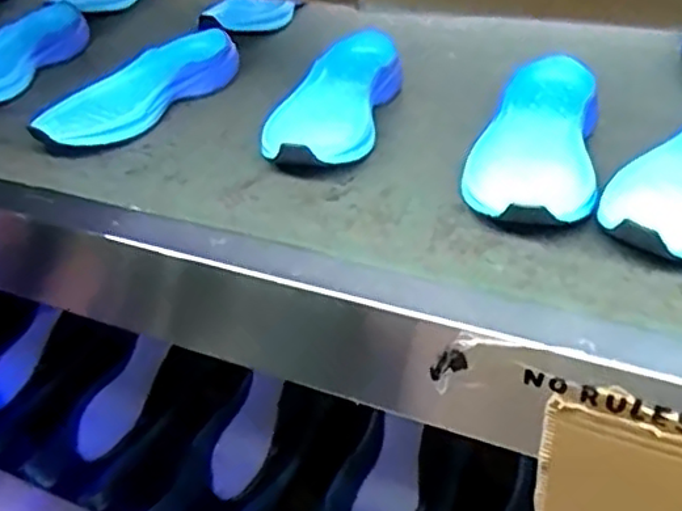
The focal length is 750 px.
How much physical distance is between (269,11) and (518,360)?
63.9cm

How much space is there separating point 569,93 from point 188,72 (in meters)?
0.368

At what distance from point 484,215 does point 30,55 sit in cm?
57.6

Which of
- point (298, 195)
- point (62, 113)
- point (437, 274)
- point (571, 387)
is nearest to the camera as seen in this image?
point (571, 387)

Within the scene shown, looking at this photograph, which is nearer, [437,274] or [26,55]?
[437,274]

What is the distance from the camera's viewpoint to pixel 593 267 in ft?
1.668

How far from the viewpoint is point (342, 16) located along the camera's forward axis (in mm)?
949

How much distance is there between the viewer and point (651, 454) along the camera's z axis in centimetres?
43.8

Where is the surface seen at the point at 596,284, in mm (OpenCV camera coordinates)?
(164, 19, 497)

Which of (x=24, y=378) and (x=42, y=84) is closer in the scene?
(x=42, y=84)

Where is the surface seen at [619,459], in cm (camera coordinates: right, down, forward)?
(15.9, 11.7, 44.6)

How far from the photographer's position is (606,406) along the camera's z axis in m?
0.441

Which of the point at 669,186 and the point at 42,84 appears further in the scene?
the point at 42,84

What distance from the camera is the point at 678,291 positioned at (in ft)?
1.594

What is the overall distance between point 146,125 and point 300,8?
0.341 metres

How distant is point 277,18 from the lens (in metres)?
0.930

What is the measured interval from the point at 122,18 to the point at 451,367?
30.29 inches

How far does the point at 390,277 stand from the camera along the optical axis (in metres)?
0.512

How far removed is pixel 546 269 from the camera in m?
0.514

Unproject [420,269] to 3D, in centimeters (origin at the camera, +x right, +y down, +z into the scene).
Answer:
(5.4, 0.9, 52.2)

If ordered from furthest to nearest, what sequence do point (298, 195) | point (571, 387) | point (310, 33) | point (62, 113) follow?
point (310, 33) → point (62, 113) → point (298, 195) → point (571, 387)

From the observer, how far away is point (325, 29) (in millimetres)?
942

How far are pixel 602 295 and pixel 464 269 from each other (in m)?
0.089
